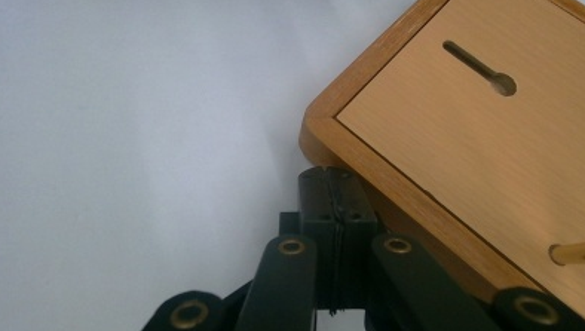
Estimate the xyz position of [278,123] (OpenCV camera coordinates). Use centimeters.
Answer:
(-0.5, -1.6, 12.3)

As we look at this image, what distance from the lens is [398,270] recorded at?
2.36 inches

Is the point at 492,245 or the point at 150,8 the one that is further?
the point at 150,8

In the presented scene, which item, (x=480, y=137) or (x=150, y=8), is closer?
(x=480, y=137)

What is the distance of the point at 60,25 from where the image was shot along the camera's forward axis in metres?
0.130

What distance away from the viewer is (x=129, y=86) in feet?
0.404

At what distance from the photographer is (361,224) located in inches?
2.75

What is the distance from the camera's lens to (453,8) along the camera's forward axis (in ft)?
0.408

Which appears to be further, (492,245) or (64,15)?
(64,15)

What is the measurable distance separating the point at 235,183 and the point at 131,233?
37mm

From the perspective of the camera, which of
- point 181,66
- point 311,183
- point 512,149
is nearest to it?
point 311,183

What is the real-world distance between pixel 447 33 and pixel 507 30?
0.082ft

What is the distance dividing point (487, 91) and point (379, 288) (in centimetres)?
8.7

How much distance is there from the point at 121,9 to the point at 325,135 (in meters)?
0.104

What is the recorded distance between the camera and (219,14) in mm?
138

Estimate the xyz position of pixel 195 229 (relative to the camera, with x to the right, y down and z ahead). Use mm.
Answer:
(-32, 21, 107)

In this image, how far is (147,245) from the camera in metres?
0.104

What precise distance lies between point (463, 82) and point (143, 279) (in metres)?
0.126

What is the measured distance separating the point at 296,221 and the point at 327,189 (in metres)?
0.011

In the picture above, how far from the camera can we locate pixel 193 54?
0.130m

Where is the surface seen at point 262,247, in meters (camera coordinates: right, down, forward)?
(-0.010, 0.027, 0.107)

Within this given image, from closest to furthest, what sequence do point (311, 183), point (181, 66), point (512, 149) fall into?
point (311, 183), point (512, 149), point (181, 66)

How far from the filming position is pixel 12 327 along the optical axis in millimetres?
94
